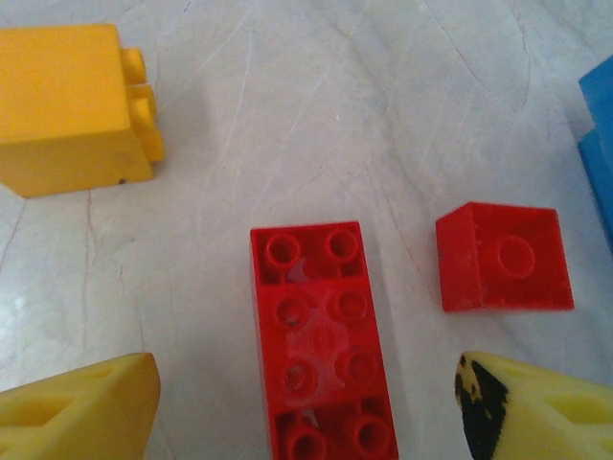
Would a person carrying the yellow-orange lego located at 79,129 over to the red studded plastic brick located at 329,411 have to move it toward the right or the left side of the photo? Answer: Right.
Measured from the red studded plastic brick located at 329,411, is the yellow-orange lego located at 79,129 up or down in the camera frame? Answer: Up.
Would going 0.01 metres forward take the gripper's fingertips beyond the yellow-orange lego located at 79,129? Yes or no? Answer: No.
